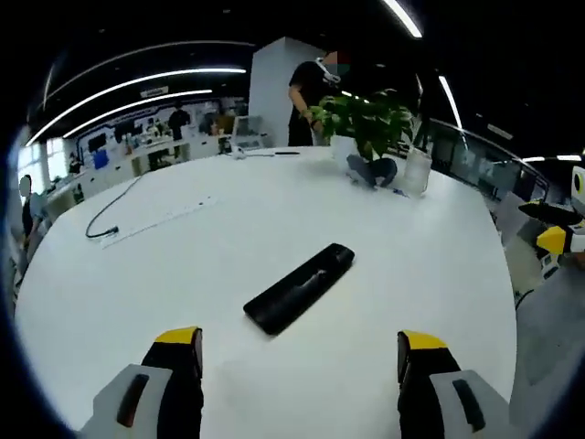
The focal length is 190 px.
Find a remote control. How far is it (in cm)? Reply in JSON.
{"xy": [300, 288], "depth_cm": 18.9}
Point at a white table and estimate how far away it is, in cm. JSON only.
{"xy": [274, 210], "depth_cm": 35.5}
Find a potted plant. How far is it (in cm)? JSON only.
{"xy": [364, 123], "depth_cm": 49.2}
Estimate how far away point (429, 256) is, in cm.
26.7
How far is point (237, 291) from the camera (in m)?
0.194
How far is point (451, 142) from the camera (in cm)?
348.0
